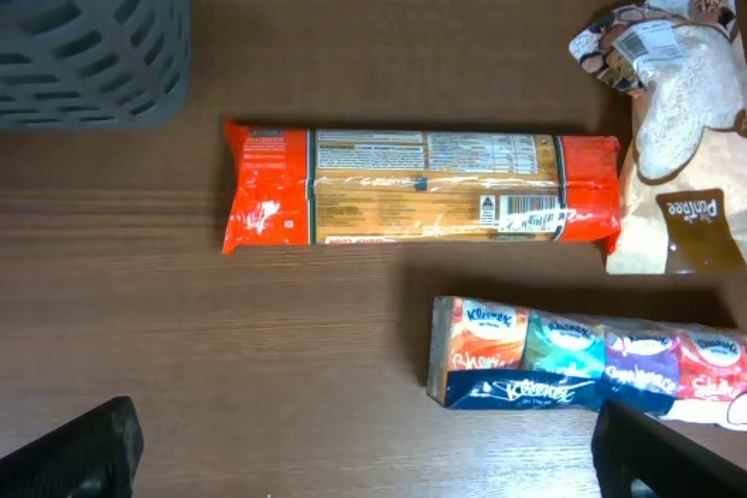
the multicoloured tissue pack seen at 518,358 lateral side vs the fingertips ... right
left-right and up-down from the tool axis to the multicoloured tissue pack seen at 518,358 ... right: 3.7 in and down: 4.4 in
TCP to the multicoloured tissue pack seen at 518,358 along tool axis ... 6.6 in
